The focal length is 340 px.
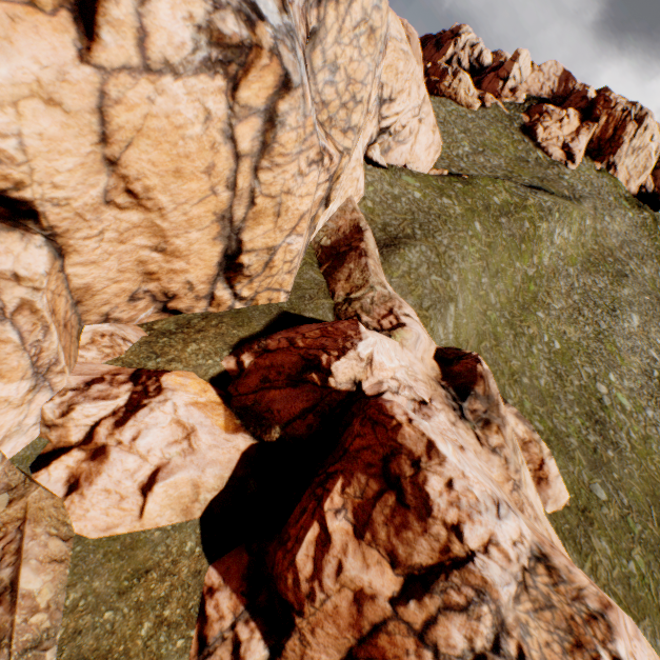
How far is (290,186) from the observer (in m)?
13.6

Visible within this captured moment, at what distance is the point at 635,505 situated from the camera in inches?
975

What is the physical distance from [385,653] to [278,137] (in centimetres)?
1597

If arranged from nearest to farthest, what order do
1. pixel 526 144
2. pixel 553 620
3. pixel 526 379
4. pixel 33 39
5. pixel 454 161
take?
1. pixel 33 39
2. pixel 553 620
3. pixel 526 379
4. pixel 454 161
5. pixel 526 144

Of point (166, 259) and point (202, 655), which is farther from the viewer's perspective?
point (166, 259)

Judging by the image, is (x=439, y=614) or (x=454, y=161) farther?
(x=454, y=161)

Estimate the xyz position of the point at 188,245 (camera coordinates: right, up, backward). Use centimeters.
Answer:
(-545, 324, -1300)

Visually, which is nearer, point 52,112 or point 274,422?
point 52,112

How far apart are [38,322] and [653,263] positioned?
260 feet

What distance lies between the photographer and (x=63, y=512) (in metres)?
9.87

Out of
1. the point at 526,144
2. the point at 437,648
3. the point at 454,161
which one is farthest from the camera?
the point at 526,144

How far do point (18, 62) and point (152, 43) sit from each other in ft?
9.08

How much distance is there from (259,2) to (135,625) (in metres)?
17.5

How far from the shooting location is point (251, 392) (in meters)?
14.7

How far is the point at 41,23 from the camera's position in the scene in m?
7.04

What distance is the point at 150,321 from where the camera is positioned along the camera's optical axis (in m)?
15.6

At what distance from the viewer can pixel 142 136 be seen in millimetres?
9064

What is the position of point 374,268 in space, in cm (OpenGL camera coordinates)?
(294, 406, -2254)

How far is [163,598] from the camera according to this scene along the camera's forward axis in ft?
32.8

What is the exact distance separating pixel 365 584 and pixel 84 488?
9030 mm

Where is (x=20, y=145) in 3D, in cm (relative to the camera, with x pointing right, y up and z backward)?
(-701, 416, -762)

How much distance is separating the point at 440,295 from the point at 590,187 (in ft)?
180

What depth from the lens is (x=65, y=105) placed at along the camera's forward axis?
772 cm
